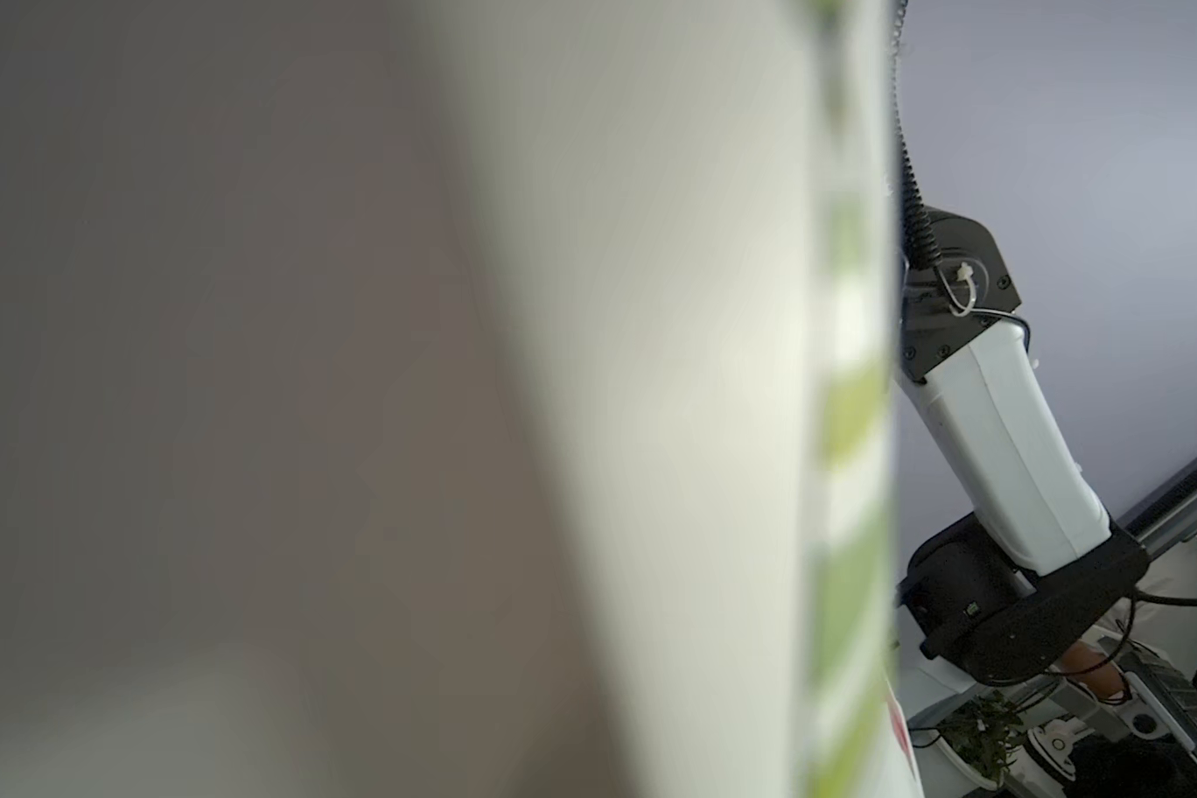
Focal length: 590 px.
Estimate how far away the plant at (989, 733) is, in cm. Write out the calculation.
True size ≈ 9.2 cm
Edges: (962, 758), (1016, 711)
Size in the image = √((1016 - 962)² + (758 - 711)²) = 72 px
Distance = focal length · true size / size in the image = 590 · 9.2 / 72 = 75.4 cm
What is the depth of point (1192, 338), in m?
0.600
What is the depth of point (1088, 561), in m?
0.356
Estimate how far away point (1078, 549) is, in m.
0.354
